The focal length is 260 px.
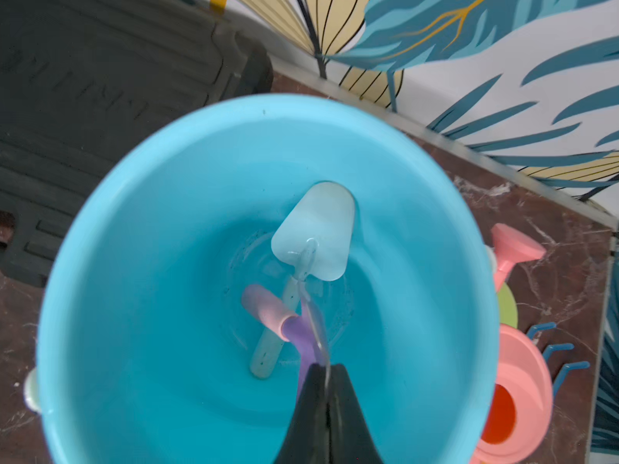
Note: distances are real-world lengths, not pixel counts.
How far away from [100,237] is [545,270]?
47.8 cm

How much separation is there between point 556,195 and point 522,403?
340 mm

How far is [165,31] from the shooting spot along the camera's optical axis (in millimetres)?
253

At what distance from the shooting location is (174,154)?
0.14 metres

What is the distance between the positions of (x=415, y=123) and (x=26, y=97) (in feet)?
1.39

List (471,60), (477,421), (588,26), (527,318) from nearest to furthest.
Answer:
(477,421)
(588,26)
(471,60)
(527,318)

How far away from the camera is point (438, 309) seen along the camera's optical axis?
0.16 meters

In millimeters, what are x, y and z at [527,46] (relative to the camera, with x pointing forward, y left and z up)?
(235, -209, 166)

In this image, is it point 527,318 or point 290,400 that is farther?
point 527,318

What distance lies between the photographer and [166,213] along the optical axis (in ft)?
0.52

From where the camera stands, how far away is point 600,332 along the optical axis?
0.34 metres

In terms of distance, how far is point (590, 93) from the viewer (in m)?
0.25

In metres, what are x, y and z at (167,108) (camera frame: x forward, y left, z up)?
(0.244, 0.128, 0.105)

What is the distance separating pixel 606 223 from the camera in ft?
1.25

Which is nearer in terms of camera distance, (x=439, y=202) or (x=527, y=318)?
(x=439, y=202)

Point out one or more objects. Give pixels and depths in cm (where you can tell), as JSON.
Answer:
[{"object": "purple shovel", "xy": [301, 341]}, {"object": "pale blue trowel", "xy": [313, 232], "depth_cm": 23.0}]

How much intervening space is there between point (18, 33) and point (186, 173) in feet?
0.80

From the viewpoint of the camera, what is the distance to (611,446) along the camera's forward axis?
34.3cm
